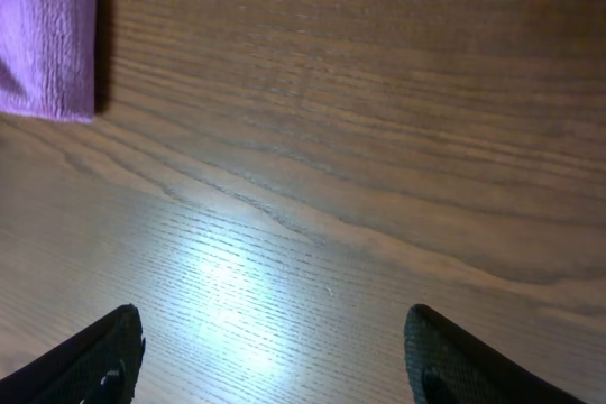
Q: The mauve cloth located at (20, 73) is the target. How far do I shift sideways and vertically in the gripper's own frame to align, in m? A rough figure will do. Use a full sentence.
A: To line the gripper up with the mauve cloth located at (20, 73) in its own frame, it should move 0.18 m left and 0.05 m up.
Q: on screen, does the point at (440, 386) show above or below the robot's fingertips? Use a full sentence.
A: The point at (440, 386) appears below the robot's fingertips in the shot.
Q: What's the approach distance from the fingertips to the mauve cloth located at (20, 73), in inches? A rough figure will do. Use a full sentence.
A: In the gripper's forward direction, the gap from the tips to the mauve cloth located at (20, 73) measures 8 in.
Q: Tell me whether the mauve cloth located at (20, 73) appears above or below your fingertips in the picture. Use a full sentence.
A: The mauve cloth located at (20, 73) appears above the fingertips in the picture.
